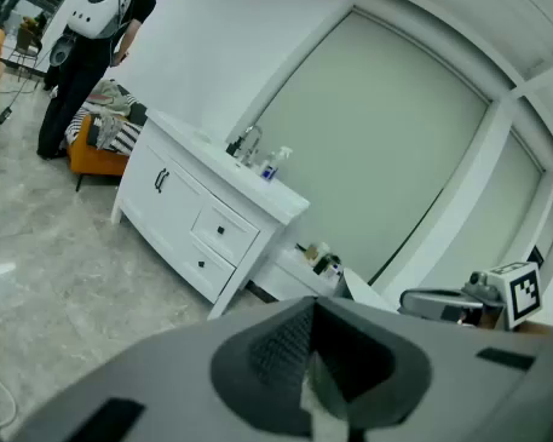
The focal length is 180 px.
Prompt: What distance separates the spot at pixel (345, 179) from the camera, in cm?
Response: 125

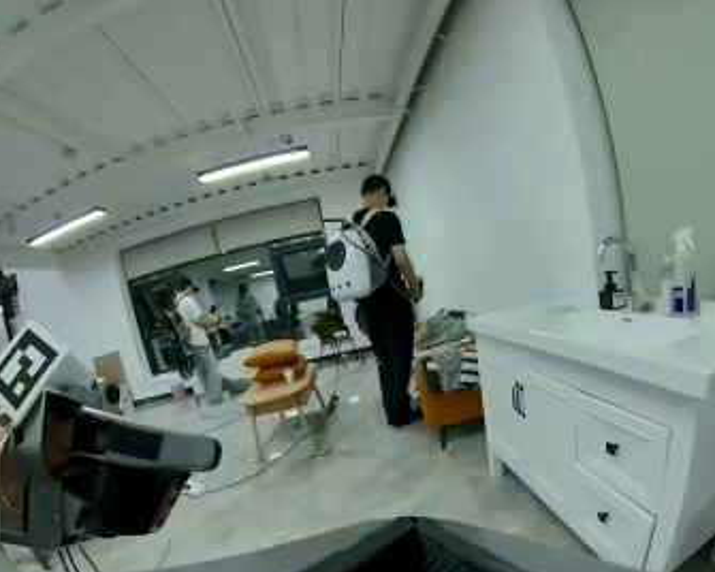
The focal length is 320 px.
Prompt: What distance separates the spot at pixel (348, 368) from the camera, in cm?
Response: 405

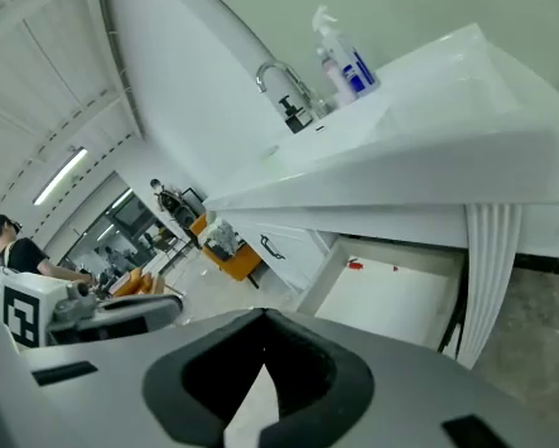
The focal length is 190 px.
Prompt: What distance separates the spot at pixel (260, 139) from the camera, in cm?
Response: 105

